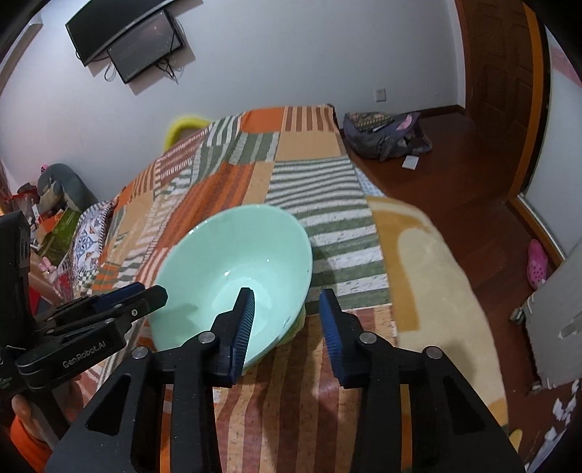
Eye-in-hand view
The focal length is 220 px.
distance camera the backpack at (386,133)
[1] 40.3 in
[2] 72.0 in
[1]
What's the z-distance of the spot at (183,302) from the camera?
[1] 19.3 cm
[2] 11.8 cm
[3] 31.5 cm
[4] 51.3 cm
[1]
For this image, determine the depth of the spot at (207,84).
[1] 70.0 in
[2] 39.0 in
[2]
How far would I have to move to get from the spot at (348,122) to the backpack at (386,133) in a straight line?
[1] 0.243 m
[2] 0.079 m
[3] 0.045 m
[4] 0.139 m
[1]
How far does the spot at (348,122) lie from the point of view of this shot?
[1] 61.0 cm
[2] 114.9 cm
[2]
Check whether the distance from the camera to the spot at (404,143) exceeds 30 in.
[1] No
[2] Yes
[2]
